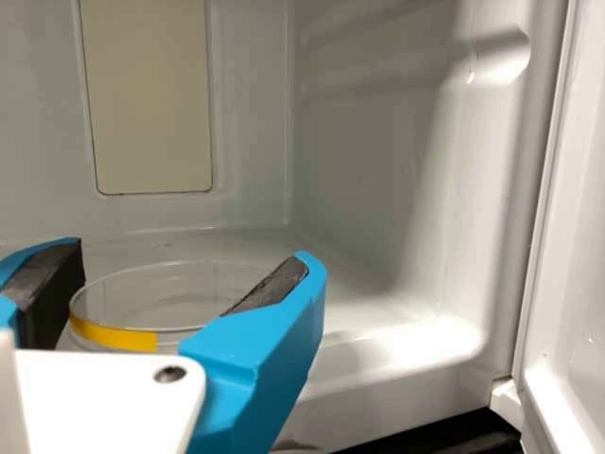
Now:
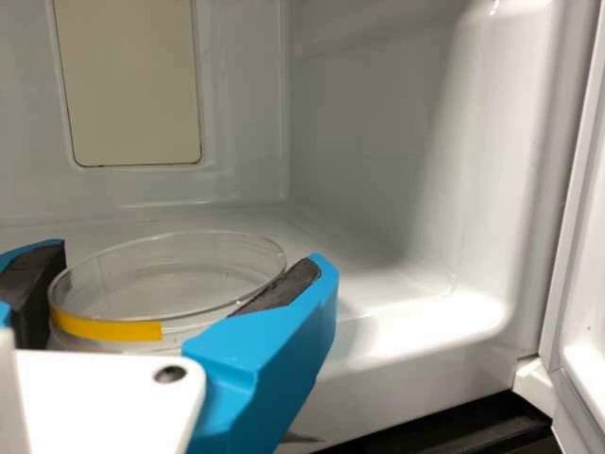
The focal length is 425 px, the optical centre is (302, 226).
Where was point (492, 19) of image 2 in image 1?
[469, 87]
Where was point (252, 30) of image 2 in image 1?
[261, 72]
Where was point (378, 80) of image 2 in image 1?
[374, 126]
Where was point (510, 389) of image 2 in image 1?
[487, 406]
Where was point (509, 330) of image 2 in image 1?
[486, 354]
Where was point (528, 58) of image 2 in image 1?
[498, 124]
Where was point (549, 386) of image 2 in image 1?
[519, 404]
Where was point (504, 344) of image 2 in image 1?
[481, 366]
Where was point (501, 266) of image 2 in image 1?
[478, 297]
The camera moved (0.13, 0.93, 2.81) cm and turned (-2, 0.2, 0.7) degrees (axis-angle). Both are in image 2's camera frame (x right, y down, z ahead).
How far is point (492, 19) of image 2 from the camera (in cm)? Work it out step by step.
In image 1: (469, 87)
Lens distortion: small
Corrected for the turn = (469, 87) rotated by (2, -0.2, -0.7) degrees = (468, 69)
Disparity in y = 69 − 19 = 50 px
Pixels from centre = 69 − 226 = -157 px
Depth = (focal length × move down − pixels from centre × move ahead) / disparity = (425 × 0.93 − (-157) × 2.81) / 50 = (395.25 − (-441.17)) / 50 = 836.42 / 50 = 16.7 cm
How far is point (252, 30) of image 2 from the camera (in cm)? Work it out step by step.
In image 1: (261, 72)
Lens distortion: small
Corrected for the turn = (261, 72) rotated by (2, -0.2, -0.7) degrees = (257, 55)
Disparity in y = 55 − 30 = 25 px
Pixels from centre = 55 − 226 = -171 px
Depth = (focal length × move down − pixels from centre × move ahead) / disparity = (425 × 0.93 − (-171) × 2.81) / 25 = (395.25 − (-480.51)) / 25 = 875.76 / 25 = 35.0 cm
